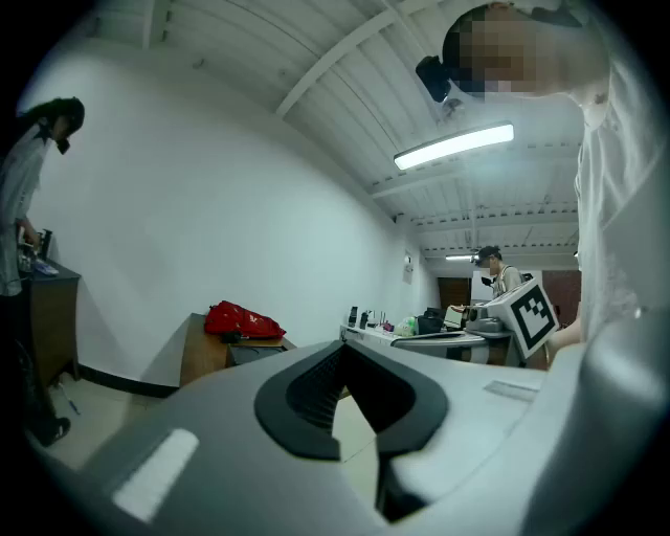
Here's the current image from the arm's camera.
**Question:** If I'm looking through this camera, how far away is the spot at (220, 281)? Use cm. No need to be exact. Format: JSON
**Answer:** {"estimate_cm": 96}

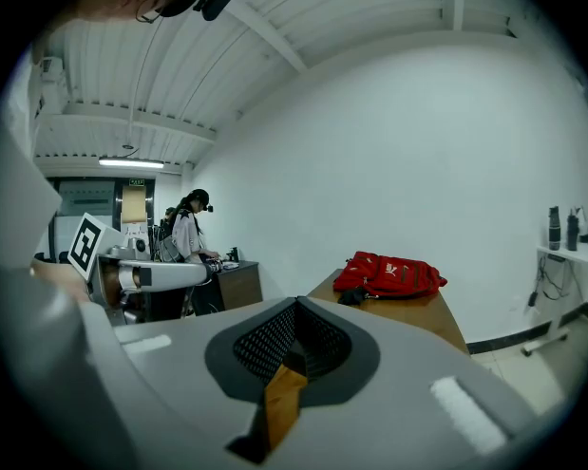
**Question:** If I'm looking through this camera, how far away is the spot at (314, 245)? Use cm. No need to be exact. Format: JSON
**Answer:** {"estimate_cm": 108}

